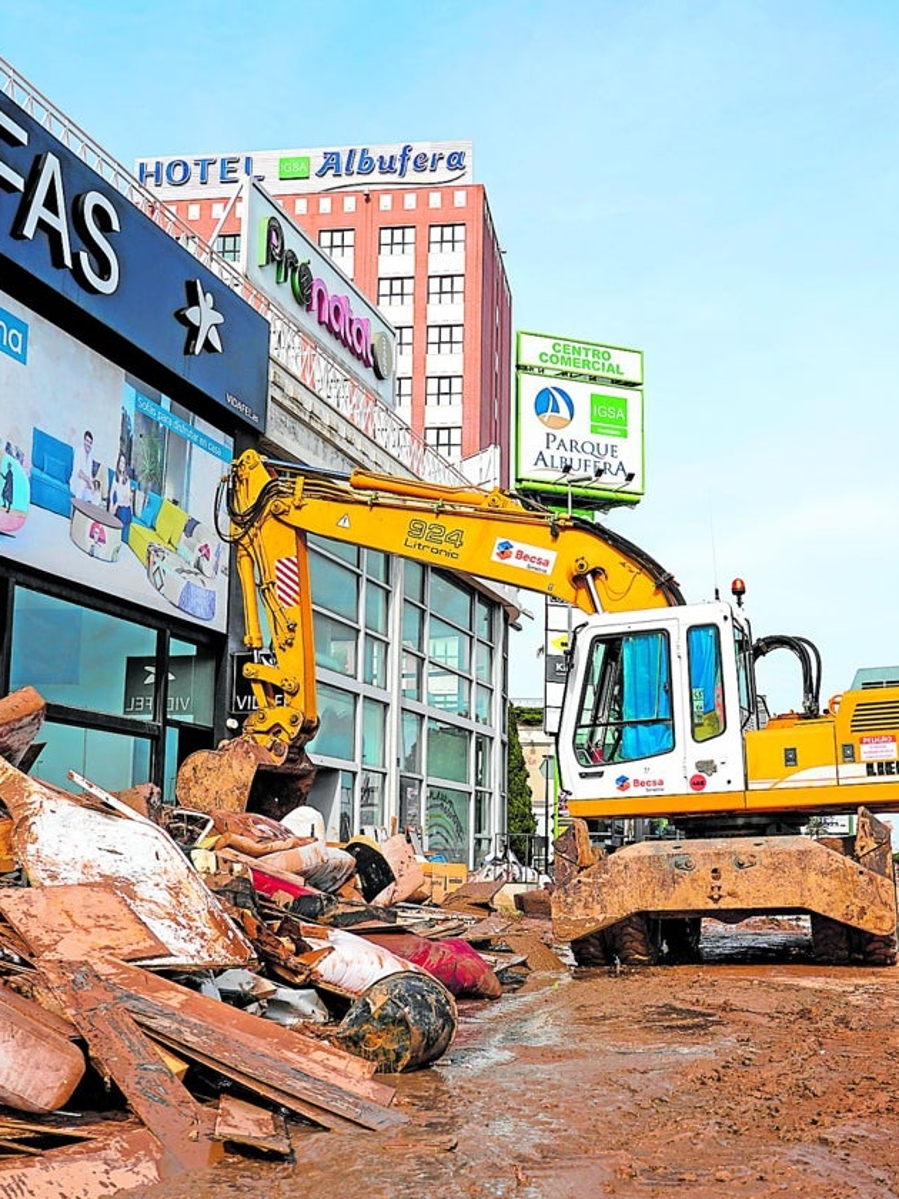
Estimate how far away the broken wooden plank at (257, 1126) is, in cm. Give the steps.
Endpoints: (214, 1117), (289, 1138)
Physical size ≈ 27.5 cm
Size in pixels = √((289 - 214)² + (1138 - 1117)²) = 78 px
Focal length ≈ 1340 px
Distance from the camera = focal length × physical size / size in pixels = 1340 × 27.5 / 78 = 472.4 cm
